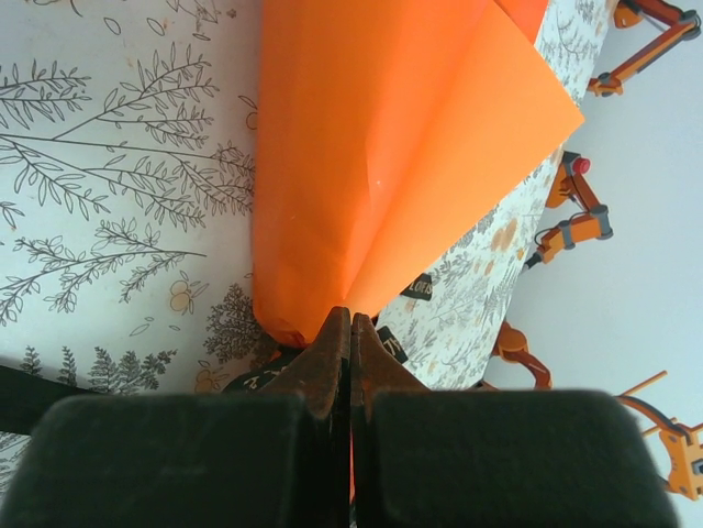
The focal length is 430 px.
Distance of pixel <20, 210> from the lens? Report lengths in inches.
Somewhere near 5.8 in.

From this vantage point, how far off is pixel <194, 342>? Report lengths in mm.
225 mm.

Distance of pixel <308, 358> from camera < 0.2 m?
Yes.

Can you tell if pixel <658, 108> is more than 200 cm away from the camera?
No.

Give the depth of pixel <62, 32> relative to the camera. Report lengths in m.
About 0.138 m.

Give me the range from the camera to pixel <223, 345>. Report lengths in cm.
About 24.2 cm.

